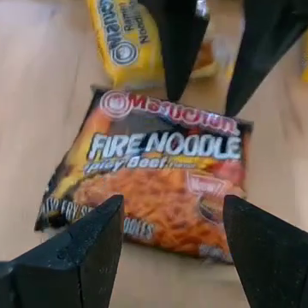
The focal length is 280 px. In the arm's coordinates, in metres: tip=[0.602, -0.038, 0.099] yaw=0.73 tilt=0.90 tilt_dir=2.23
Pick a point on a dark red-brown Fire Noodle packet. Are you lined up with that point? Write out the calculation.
Dark red-brown Fire Noodle packet: at (157, 175)
Going straight down, the gripper lands at: (149, 256)
Offset right in the picture ≈ 0.001 m
Offset up in the picture ≈ 0.043 m
Picture right, in the arm's axes = (cos(yaw), sin(yaw)) = (cos(0.73), sin(0.73)) = (0.745, 0.667)
Picture up, in the arm's axes = (-sin(yaw), cos(yaw)) = (-0.667, 0.745)
Move = offset right · picture right + offset up · picture up = 0.001 · (0.745, 0.667) + 0.043 · (-0.667, 0.745) = (-0.028, 0.033) m
Target = tip + move = (0.602, -0.038) + (-0.028, 0.033) = (0.574, -0.005) m
Length of the move = √((-0.028)² + 0.033²) = 0.043 m
Lined up (within 0.02 m)? 0.043 ≥ 0.02, so no
